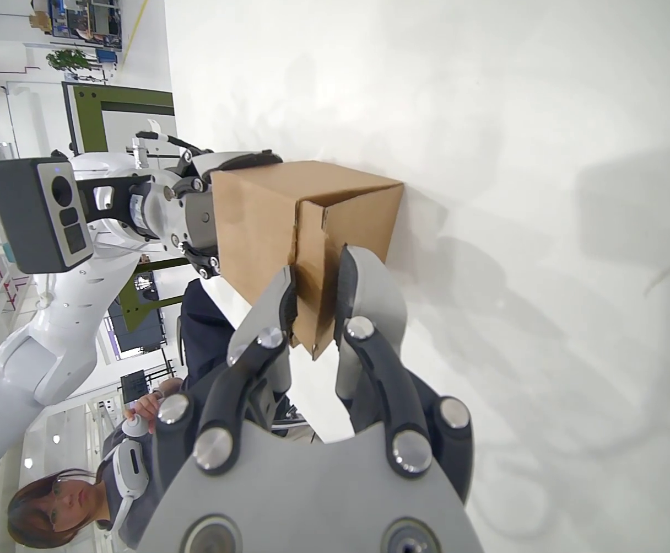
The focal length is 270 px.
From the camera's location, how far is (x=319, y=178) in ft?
0.460

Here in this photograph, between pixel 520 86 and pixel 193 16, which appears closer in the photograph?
pixel 520 86

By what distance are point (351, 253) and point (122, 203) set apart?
0.743ft

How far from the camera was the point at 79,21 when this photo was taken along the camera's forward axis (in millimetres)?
3423

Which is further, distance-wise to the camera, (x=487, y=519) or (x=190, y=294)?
(x=190, y=294)

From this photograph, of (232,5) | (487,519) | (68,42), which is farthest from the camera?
(68,42)

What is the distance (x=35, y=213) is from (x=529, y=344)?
0.267 meters

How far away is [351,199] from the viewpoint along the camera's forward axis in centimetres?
11.9

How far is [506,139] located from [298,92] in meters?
0.169

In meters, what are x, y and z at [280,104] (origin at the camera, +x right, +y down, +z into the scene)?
(-0.051, -0.157, 0.226)

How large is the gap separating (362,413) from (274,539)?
4.3 cm

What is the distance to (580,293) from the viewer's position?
10.7 centimetres

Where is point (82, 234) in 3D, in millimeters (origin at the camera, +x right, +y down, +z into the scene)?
(-162, -27, 151)

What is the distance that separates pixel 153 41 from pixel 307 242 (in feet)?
14.058

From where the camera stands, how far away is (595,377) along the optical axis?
0.108 meters

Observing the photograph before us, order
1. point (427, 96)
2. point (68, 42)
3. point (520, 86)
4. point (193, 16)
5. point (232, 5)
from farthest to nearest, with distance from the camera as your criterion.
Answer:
1. point (68, 42)
2. point (193, 16)
3. point (232, 5)
4. point (427, 96)
5. point (520, 86)

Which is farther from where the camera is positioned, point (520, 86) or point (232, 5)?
point (232, 5)

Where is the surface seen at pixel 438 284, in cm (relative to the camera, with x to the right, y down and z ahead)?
(6.0, 0.5, 15.8)

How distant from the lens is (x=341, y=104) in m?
0.176

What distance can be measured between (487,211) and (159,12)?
399.7 cm

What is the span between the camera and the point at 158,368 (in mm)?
5062

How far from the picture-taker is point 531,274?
0.391ft

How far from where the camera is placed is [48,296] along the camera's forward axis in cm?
28.1
